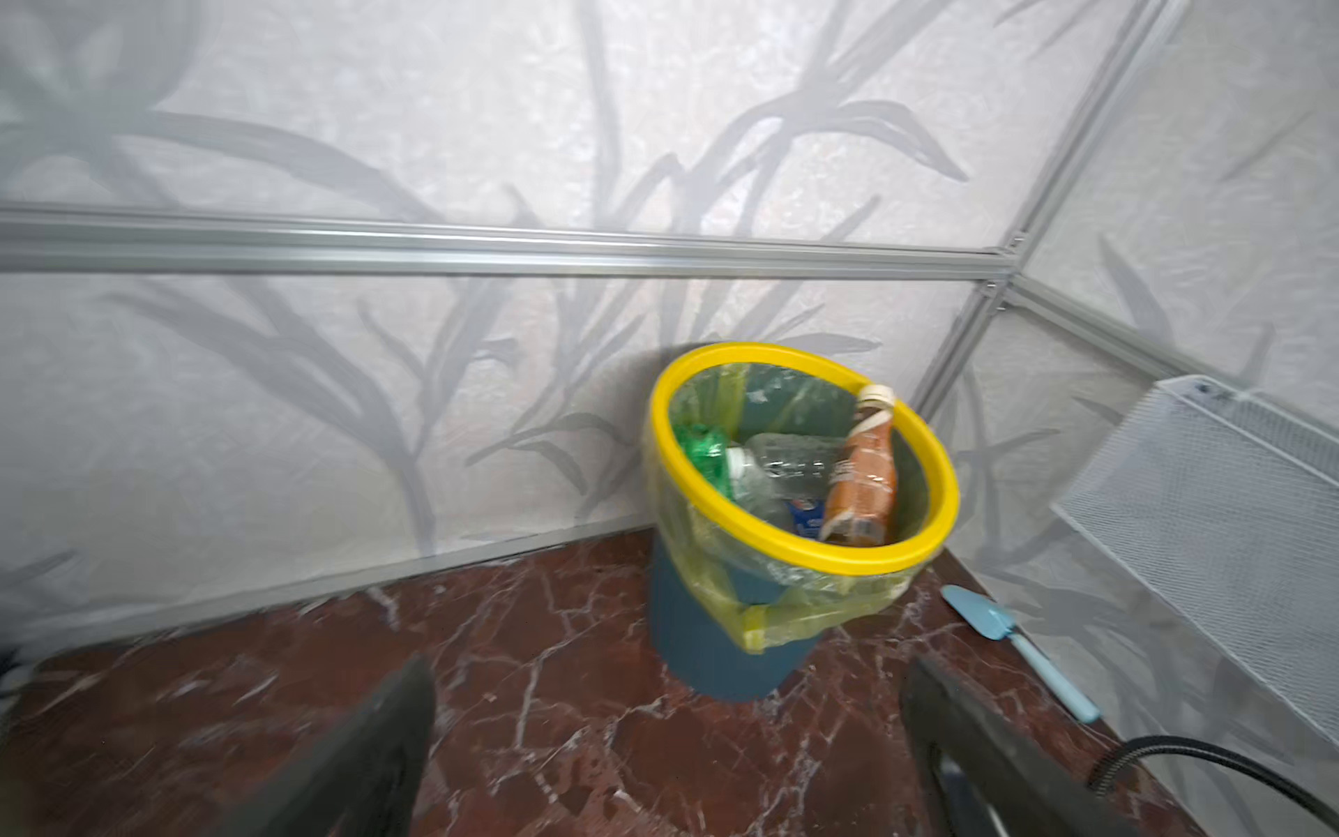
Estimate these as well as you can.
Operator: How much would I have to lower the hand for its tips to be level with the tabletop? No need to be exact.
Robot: 18 in.
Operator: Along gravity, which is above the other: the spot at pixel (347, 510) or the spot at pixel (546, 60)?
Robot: The spot at pixel (546, 60).
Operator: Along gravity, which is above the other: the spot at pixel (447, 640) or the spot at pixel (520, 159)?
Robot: The spot at pixel (520, 159).
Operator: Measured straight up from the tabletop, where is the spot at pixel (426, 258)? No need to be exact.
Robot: 15 in.
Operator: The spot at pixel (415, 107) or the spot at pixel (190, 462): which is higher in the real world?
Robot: The spot at pixel (415, 107).
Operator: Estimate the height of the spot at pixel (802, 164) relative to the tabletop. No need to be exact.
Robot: 18 in.
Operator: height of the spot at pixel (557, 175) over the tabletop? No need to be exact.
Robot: 17 in.
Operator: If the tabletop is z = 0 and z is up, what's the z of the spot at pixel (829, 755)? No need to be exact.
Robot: 0 in.
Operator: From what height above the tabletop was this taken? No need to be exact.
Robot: 21 in.
